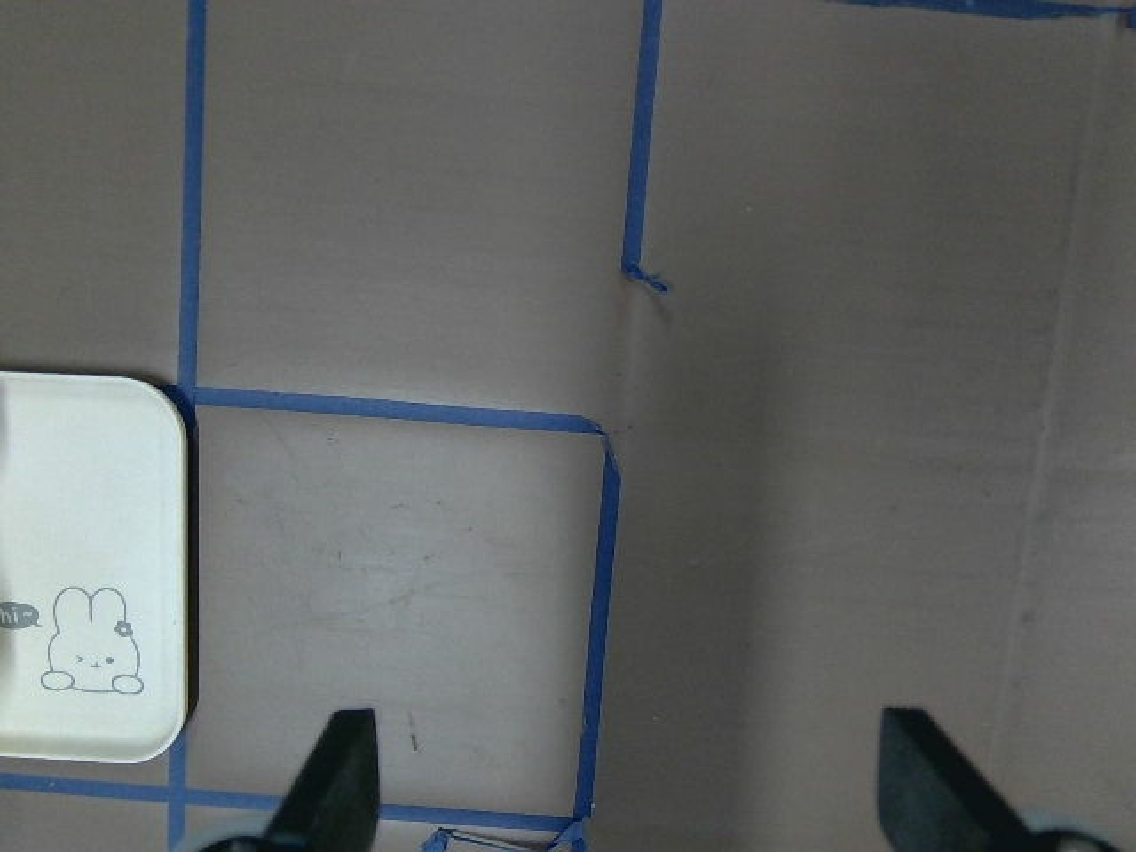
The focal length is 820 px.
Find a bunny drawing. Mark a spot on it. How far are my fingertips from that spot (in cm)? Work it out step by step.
Where the fingertips would meet: at (636, 724), depth ≈ 16.0 cm
Bunny drawing: at (93, 639), depth ≈ 47.3 cm
Forward = object depth − fingertip depth = 47.3 − 16.0 = 31.3 cm
Right of the fingertips ≈ -28.8 cm
Down from the fingertips ≈ 6.4 cm
Distance = √(forward² + right² + down²) = √(31.3² + (-28.8)² + 6.4²) = 43.0 cm
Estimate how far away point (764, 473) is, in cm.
46.3
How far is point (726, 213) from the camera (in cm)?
44.6
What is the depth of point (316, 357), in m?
0.455
